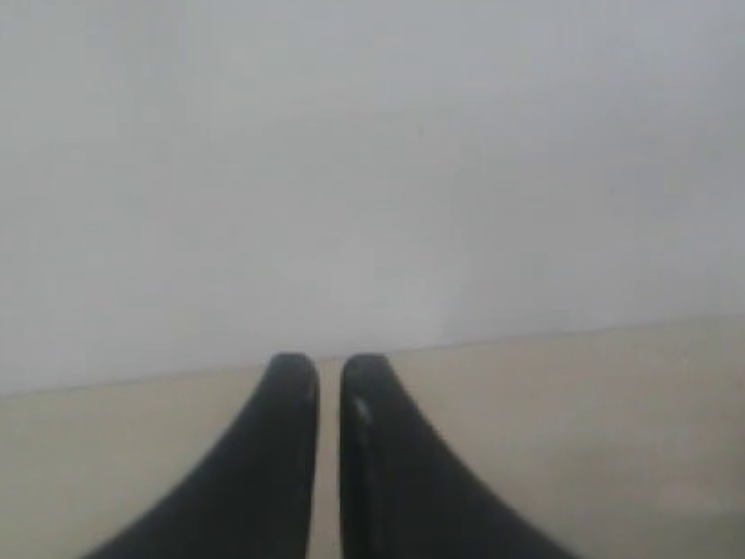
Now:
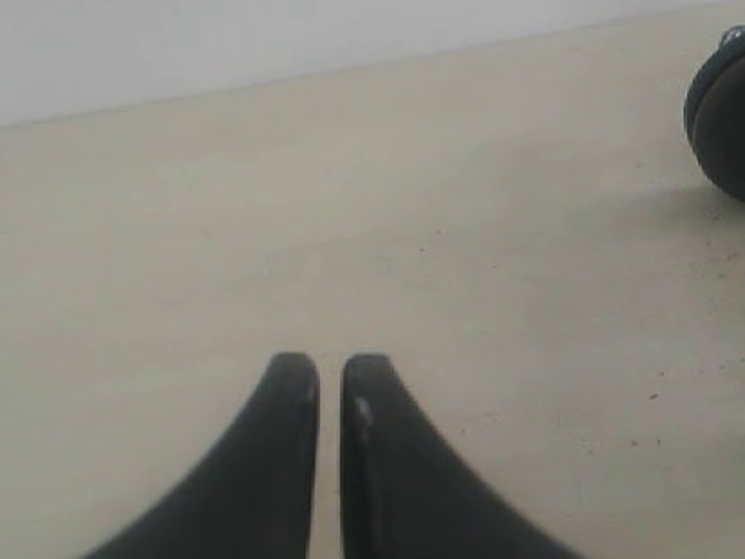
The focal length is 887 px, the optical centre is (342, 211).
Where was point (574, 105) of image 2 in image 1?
[637, 407]
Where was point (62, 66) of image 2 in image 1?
[144, 323]
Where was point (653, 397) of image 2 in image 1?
out of view
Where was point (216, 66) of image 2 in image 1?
[287, 333]
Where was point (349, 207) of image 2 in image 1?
hidden
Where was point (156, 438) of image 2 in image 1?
out of view
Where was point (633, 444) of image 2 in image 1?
out of view
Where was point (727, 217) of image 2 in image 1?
out of view
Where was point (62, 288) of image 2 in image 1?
out of view
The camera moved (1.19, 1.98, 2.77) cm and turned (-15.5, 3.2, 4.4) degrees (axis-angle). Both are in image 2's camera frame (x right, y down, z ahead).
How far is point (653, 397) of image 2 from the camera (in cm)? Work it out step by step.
In image 1: out of view, so can't triangulate
Depth ≈ 34.6 cm
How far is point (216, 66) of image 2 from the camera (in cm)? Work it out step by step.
In image 1: (287, 333)
Lens distortion: small
Corrected for the turn = (287, 333) rotated by (15.5, -3.2, -4.4) degrees = (237, 98)
Parallax in y = 98 − 66 = 32 px
Pixels from centre = 98 − 211 = -113 px
Depth = (focal length × move down − pixels from centre × move ahead) / parallax = (887 × 1.98 − (-113) × 2.77) / 32 = (1756.26 − (-313.01)) / 32 = 2069.27 / 32 = 64.7 cm
